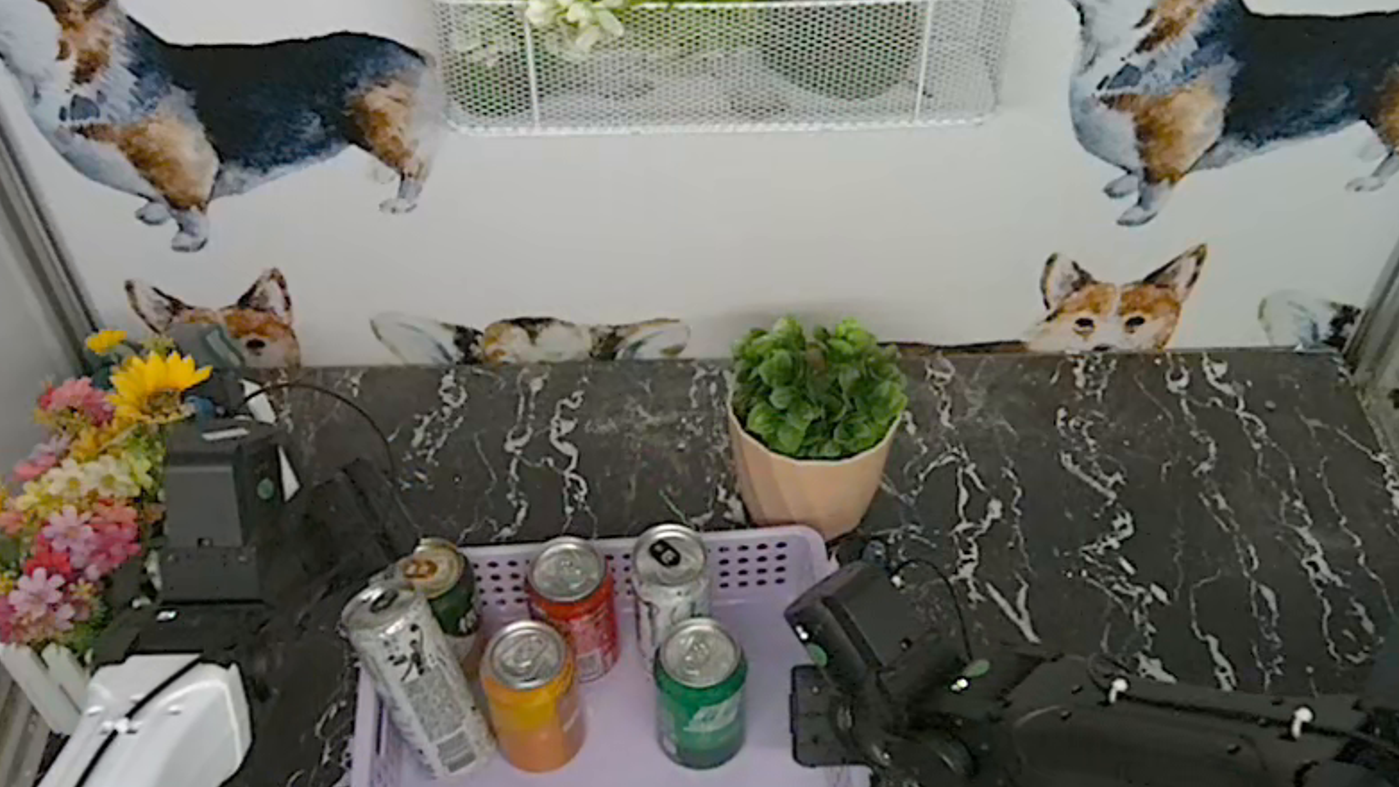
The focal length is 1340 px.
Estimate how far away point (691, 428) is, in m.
1.20
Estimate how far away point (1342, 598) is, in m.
1.08
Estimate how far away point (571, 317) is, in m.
1.25
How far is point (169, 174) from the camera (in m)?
1.11
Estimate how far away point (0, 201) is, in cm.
107.9
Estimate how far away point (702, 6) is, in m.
0.85
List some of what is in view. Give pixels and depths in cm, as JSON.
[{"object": "green plant in pink pot", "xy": [814, 410], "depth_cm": 101.9}]
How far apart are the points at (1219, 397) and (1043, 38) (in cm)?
40.1
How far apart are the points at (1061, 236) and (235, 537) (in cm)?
78.9
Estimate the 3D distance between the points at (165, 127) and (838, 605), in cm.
69.5
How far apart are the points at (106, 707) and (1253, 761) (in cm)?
48.4
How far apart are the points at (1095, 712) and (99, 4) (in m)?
0.86
